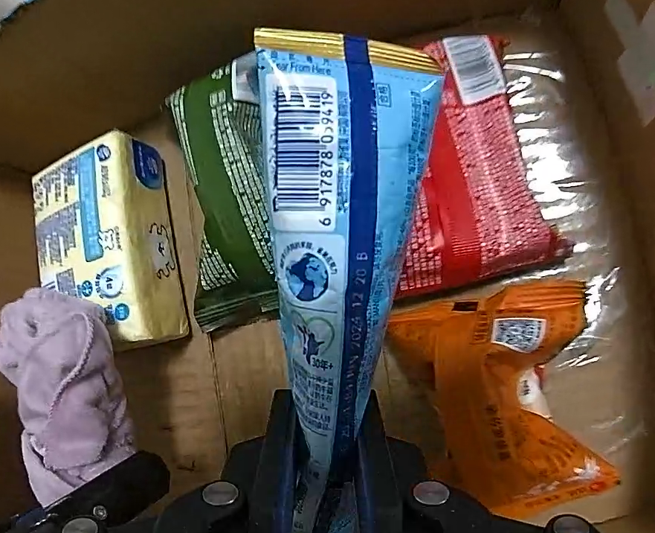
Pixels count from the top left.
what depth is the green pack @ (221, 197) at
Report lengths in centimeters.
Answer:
16.1 cm
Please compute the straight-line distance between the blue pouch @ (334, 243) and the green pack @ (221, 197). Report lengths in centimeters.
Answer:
9.8 cm
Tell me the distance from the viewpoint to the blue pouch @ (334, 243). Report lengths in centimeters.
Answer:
7.4 cm
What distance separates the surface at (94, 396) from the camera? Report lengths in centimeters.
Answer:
14.1 cm
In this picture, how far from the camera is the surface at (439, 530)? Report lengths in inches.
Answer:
2.7 in
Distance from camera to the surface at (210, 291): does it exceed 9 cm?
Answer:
Yes
